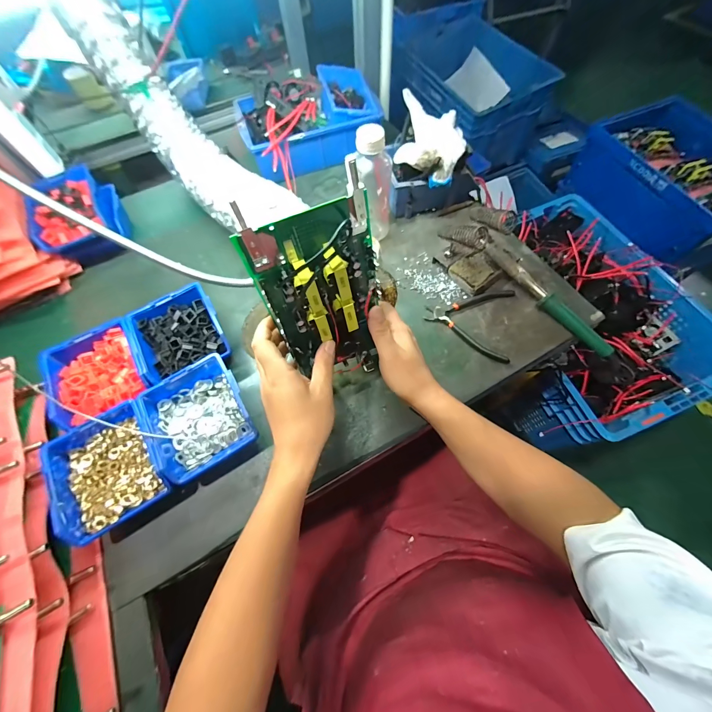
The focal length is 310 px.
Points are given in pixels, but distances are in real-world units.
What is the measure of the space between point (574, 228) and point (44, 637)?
3.995ft

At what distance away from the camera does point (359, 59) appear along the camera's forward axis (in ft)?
2.299

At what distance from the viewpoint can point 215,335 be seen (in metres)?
0.465

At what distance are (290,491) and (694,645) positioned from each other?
1.024 feet

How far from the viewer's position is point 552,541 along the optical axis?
0.355 meters

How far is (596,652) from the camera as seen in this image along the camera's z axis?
23.2cm

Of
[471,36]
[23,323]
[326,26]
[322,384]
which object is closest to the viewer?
[322,384]

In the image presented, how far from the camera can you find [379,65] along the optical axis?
0.724 metres

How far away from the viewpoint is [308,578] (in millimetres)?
539

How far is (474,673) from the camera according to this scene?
23.8cm

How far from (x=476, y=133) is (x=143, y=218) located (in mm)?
1140

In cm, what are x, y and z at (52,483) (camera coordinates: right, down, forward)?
(-37.4, 15.7, 38.1)

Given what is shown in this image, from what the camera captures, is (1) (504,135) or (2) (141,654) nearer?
(2) (141,654)

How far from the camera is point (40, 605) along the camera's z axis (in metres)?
0.320

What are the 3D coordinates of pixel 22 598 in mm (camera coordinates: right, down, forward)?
(-345, 250, 319)

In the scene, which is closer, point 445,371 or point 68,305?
point 445,371

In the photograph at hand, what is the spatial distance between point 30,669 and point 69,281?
0.593m

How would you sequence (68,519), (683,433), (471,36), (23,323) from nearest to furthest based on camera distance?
(68,519)
(23,323)
(683,433)
(471,36)

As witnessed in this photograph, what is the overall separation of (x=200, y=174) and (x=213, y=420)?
0.467 metres

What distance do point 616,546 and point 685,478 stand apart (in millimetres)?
1450

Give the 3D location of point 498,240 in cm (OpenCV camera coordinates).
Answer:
(26.1, -21.1, 56.7)

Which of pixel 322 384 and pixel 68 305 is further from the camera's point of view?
pixel 68 305

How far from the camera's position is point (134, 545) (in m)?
0.393
